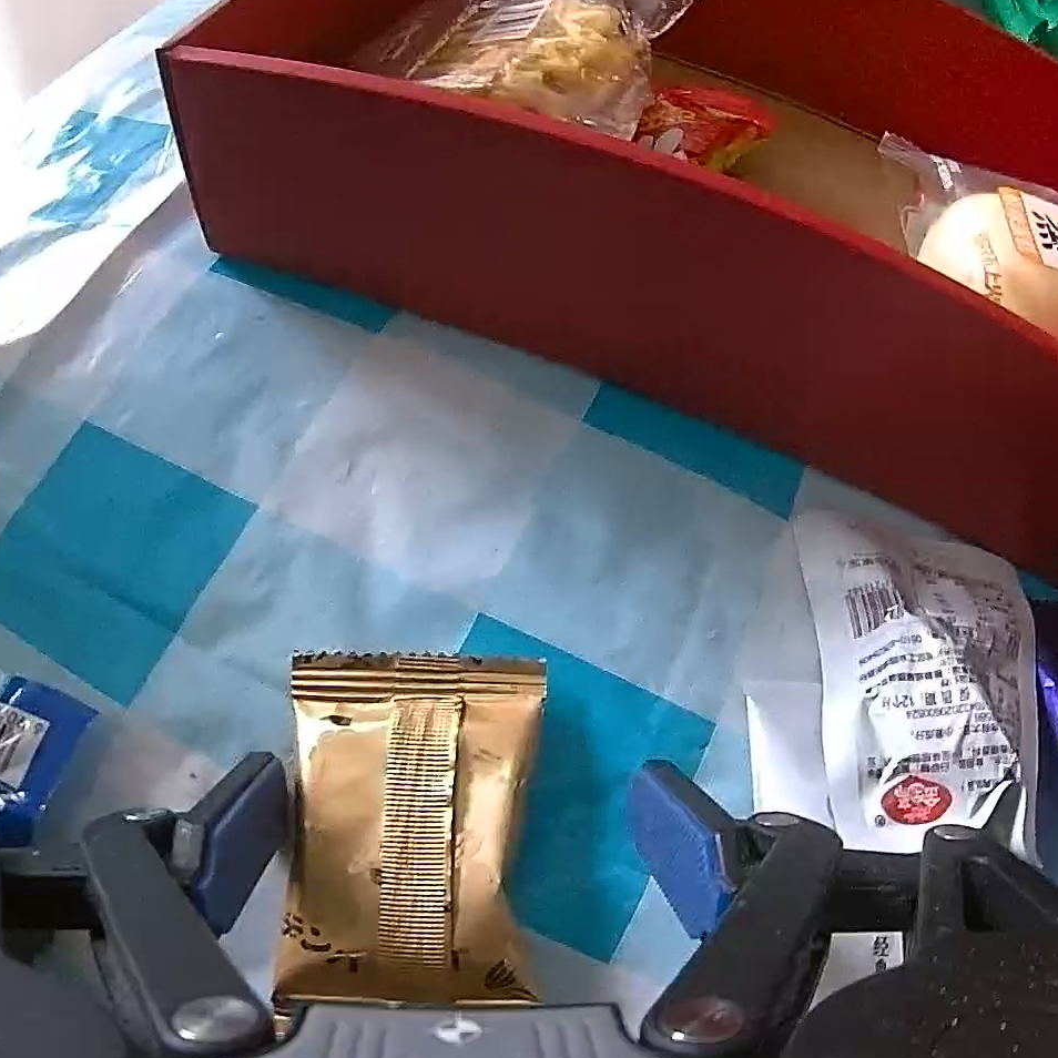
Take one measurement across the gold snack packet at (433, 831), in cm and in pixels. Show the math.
Physical size ≈ 3.5 cm
Opposite edges: (296, 827), (513, 834)
Size in pixels = sqrt((513 - 296)^2 + (834 - 827)^2) = 217 px
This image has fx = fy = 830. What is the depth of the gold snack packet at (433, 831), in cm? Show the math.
Distance from the camera = focal length * physical size / size in pixels = 830 * 3.5 / 217 = 13.4 cm
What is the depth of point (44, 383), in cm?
19.4
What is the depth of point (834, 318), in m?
0.148
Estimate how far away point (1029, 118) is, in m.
0.211
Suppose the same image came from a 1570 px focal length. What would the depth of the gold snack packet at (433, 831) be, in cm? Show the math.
Distance from the camera = focal length * physical size / size in pixels = 1570 * 3.5 / 217 = 25.3 cm
